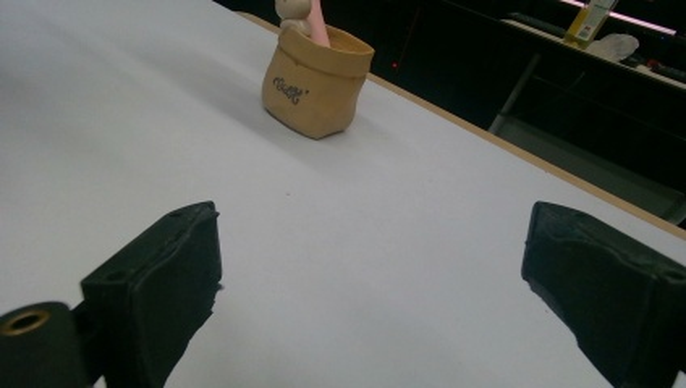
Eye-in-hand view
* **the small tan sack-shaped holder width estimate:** 7.8 cm
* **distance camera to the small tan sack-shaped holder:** 27.0 cm
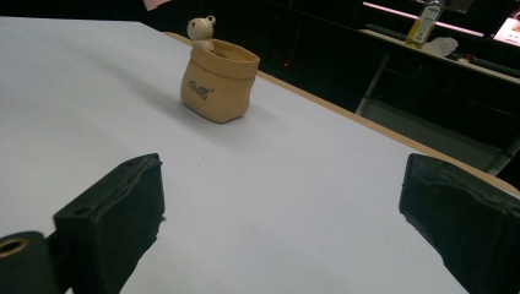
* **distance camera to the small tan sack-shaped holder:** 27.9 cm
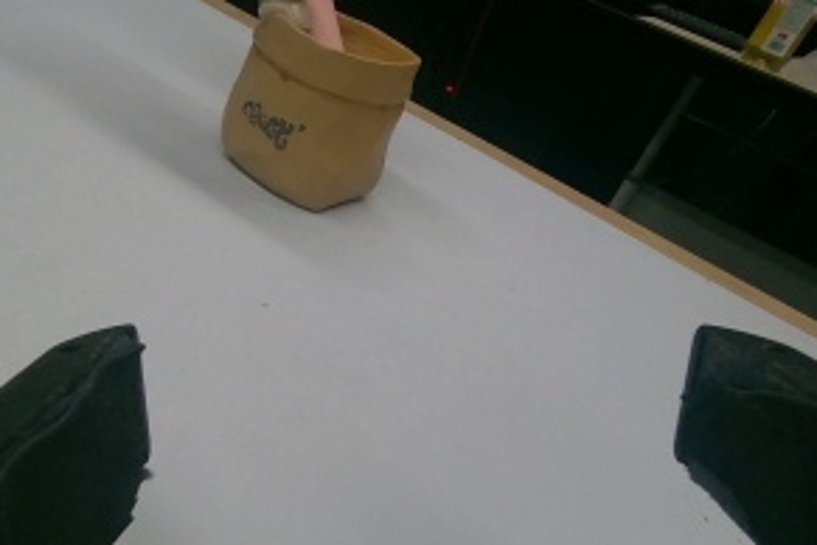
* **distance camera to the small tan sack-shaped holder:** 26.8 cm
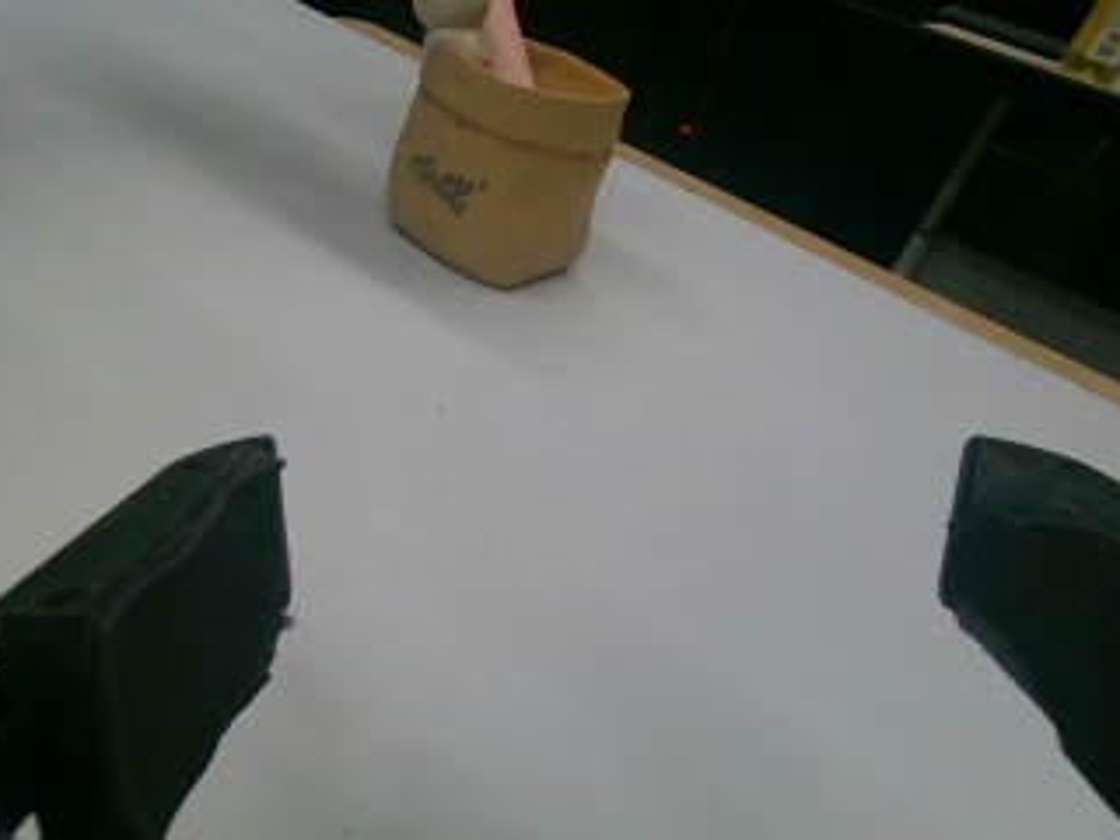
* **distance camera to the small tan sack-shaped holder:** 26.8 cm
